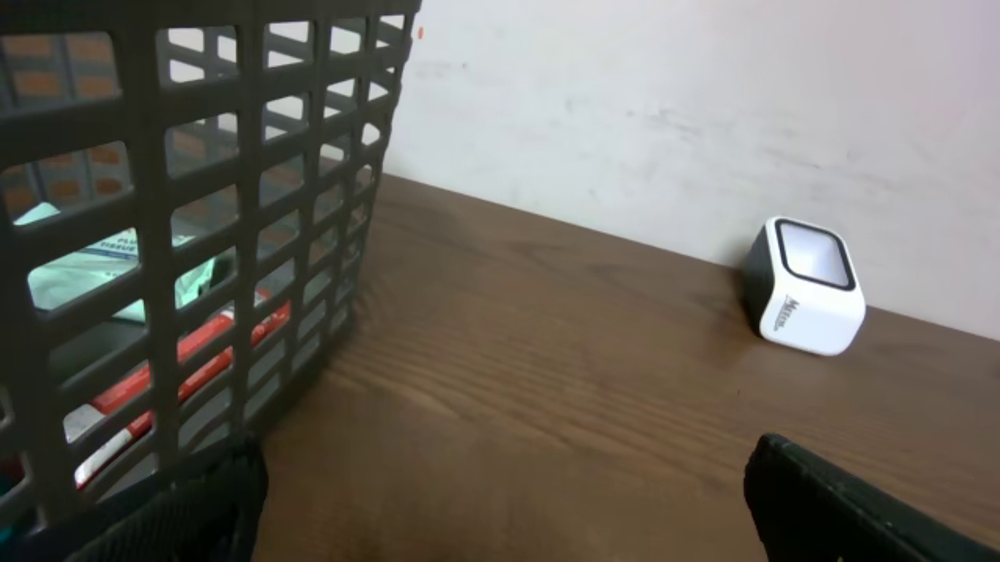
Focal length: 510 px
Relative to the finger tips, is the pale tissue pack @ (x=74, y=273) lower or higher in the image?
higher
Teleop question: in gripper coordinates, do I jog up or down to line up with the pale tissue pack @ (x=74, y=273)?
down
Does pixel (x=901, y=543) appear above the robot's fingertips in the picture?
no
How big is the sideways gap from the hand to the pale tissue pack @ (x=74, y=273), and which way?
23.7 cm to the left
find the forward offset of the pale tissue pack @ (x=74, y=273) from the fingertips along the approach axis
17.9 cm
